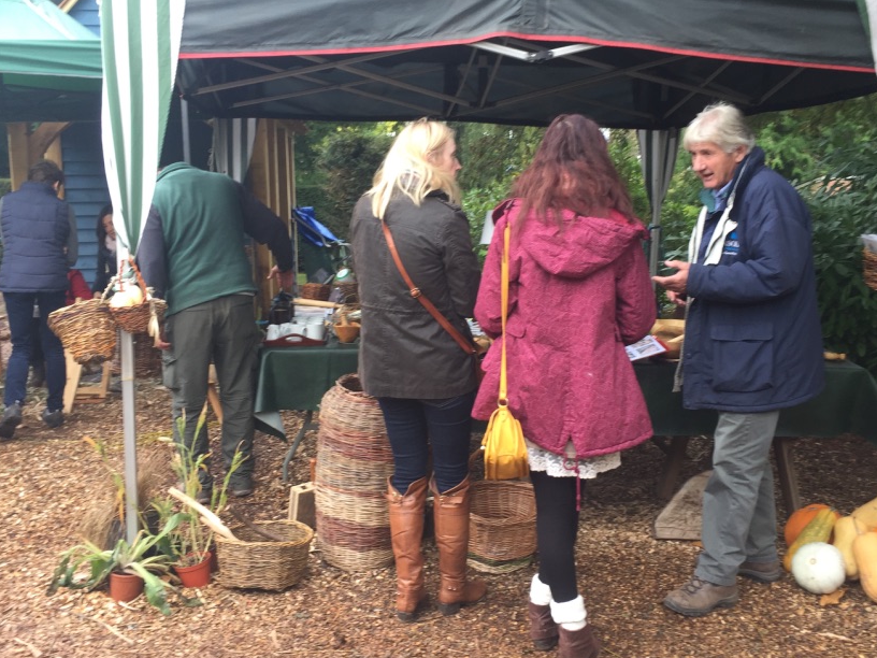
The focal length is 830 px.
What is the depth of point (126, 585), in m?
3.197
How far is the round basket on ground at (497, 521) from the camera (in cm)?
349.4
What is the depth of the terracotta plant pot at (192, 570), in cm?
330.3
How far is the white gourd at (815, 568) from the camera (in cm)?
328.5
